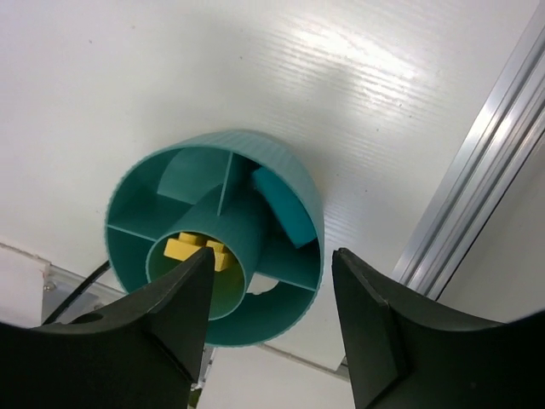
**Question:** Should the jaws be shifted right to match up with the yellow brick at pixel 179,250?
**Answer:** no

**Question:** how far in front of the tool tip is the yellow brick at pixel 179,250, along the approach
**Answer:** Roughly 1.9 cm ahead of the tips.

